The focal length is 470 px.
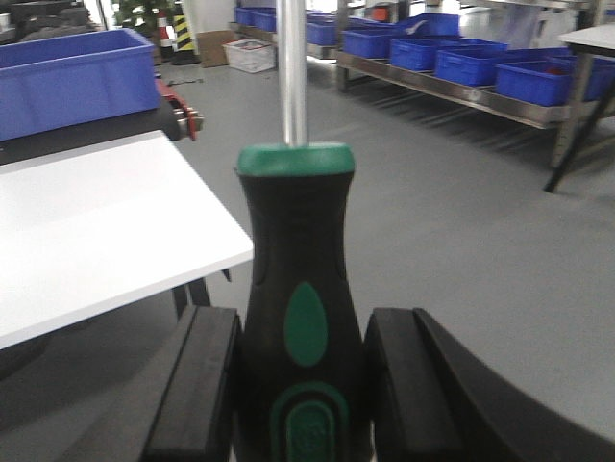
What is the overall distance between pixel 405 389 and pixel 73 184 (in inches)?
43.29

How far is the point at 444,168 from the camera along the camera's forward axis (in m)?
2.550

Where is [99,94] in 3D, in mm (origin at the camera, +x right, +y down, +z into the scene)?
(-537, -313, 1243)

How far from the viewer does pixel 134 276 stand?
74.6 centimetres

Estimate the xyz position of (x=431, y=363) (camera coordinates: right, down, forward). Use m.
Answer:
(0.025, 0.029, 0.094)

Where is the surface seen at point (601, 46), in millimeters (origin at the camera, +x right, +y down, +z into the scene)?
(1116, -640, 1818)

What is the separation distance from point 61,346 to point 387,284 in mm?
1167

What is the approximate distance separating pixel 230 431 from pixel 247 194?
0.048 metres

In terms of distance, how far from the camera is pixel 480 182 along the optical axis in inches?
94.34

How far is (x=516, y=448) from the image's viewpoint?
2.53 inches

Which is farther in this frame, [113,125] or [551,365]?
[551,365]

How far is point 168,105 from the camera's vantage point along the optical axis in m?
1.358

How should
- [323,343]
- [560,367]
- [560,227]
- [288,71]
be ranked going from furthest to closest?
[560,227]
[560,367]
[288,71]
[323,343]

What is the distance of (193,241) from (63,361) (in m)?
1.069

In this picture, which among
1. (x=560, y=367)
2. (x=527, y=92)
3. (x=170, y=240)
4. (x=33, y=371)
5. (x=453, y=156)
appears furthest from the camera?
(x=453, y=156)

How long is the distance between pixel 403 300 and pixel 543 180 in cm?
116.2

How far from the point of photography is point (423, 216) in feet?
7.099

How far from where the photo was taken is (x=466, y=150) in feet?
8.958

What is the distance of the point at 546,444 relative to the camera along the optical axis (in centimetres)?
6.5

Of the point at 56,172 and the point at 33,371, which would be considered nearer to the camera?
the point at 56,172

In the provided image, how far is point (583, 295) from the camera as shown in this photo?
1656 mm

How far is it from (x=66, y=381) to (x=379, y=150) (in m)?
1.982

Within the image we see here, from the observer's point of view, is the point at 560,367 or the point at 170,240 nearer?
the point at 170,240
